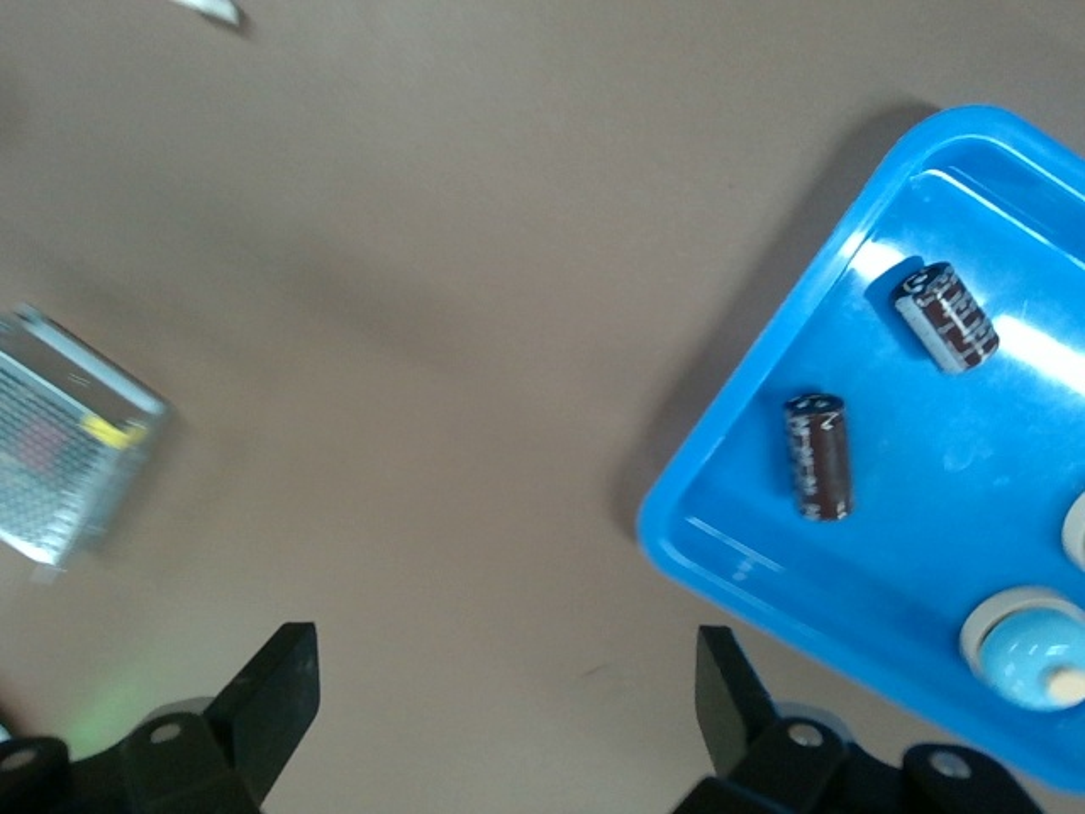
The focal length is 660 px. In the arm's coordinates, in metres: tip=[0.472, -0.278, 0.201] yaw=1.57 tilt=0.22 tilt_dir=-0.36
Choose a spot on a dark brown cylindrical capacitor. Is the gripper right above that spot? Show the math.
Dark brown cylindrical capacitor: at (819, 458)
Going straight down, the gripper lands at: (558, 416)
Error right in the image ≈ 0.131 m
Error up in the image ≈ -0.010 m
Image right, in the arm's axes = (cos(yaw), sin(yaw)) = (cos(1.57), sin(1.57)) = (0.001, 1.000)
Image up, in the arm's axes = (-sin(yaw), cos(yaw)) = (-1.000, 0.001)
Move = error right × image right + error up × image up = 0.131 × (0.001, 1.000) + (-0.010) × (-1.000, 0.001) = (0.010, 0.131) m
Goal = tip + move = (0.472, -0.278) + (0.010, 0.131) = (0.482, -0.147) m
Distance to move = √(0.010² + 0.131²) = 0.131 m
Lined up (within 0.02 m)? 0.131 ≥ 0.02, so no
